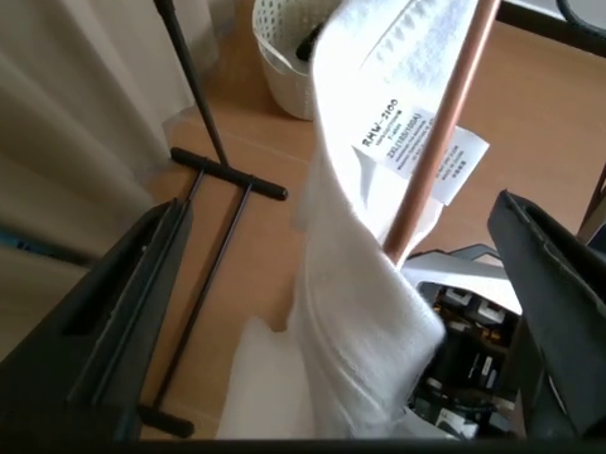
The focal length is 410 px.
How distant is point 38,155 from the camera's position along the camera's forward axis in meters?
0.909

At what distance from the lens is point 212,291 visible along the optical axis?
1.296m

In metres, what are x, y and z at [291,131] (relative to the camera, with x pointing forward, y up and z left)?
(1.435, 0.334, 0.042)

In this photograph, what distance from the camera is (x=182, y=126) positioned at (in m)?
1.443

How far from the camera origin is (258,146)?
1423 millimetres

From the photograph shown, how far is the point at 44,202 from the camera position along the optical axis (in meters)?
0.943

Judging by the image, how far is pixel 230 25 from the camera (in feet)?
5.010

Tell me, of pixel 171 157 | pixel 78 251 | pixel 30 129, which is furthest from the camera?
pixel 171 157

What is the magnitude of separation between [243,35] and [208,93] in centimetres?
27.5

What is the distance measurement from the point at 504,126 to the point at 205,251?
1.121 metres

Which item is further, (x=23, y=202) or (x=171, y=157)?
(x=171, y=157)

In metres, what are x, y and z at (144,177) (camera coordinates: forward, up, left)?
(1.364, 0.166, 0.526)

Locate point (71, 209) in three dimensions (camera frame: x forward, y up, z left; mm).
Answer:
(1052, 44, 594)

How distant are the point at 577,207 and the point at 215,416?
1340 millimetres

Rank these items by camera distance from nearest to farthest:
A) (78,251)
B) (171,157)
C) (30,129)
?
(30,129), (78,251), (171,157)

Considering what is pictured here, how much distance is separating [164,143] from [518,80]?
50.22 inches

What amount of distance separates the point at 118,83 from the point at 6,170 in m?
0.313

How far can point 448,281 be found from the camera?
3.311ft

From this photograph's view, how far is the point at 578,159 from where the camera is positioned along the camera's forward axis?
1393 mm

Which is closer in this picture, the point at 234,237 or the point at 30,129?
the point at 30,129

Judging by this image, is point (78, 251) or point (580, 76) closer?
point (78, 251)

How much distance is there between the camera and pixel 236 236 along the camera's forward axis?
1341 mm

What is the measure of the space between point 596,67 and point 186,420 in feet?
6.137
